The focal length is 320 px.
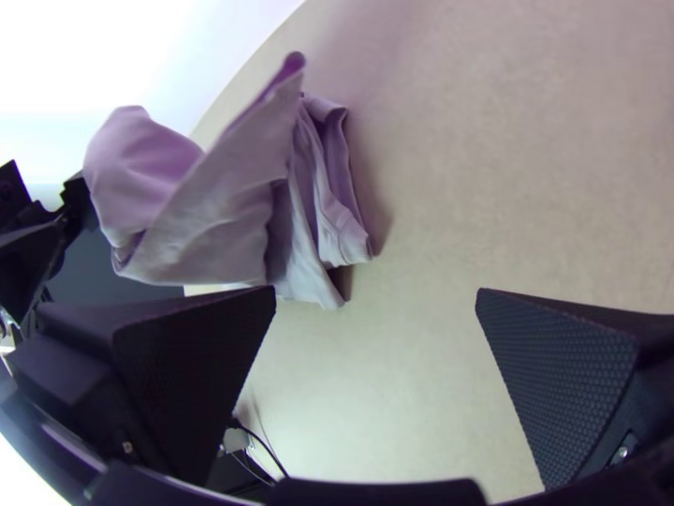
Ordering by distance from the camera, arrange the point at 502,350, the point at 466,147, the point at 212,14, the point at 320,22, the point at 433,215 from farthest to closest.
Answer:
1. the point at 212,14
2. the point at 320,22
3. the point at 433,215
4. the point at 466,147
5. the point at 502,350

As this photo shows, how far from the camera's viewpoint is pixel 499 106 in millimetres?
162

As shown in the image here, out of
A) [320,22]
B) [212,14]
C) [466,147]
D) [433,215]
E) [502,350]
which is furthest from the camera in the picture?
[212,14]

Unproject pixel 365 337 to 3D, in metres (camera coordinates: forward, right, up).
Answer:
(0.274, 0.024, -0.074)

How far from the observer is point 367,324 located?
27.0 cm

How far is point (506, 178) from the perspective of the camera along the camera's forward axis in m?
0.166

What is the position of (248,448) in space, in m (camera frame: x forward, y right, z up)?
(0.608, -0.209, -0.441)

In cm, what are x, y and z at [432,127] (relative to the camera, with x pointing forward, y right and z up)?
(20.2, 6.5, 8.5)

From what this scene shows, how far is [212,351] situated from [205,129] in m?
0.636

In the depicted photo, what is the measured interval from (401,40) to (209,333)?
0.247 meters

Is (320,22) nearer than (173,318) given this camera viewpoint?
No

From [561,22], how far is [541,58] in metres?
0.030

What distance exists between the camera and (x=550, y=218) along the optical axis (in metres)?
0.148

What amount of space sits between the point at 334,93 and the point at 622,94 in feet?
0.801

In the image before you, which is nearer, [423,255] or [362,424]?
[423,255]

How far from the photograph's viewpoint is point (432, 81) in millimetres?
197

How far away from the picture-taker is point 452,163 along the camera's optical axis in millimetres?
194

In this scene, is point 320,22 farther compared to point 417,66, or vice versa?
point 320,22

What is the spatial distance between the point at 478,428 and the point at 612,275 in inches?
5.60

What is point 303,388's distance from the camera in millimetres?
369

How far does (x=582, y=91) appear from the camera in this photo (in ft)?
0.395

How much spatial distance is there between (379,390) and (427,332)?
0.276ft

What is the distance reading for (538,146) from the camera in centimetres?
14.8
